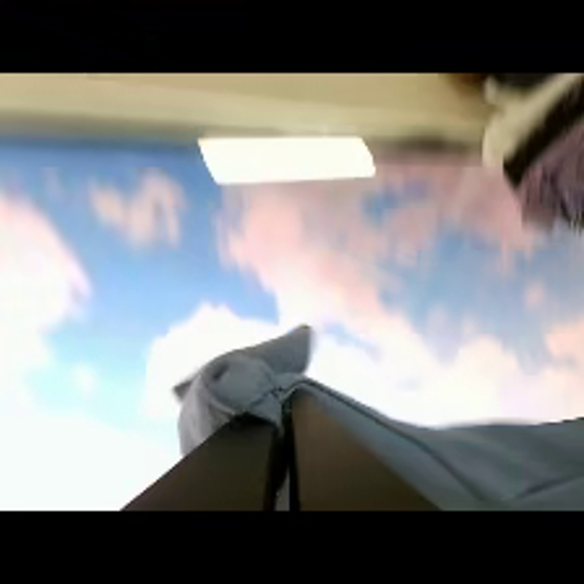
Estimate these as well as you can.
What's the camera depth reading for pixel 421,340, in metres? 0.781
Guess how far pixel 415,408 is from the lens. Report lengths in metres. 0.729
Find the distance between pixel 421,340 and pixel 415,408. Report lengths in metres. 0.094
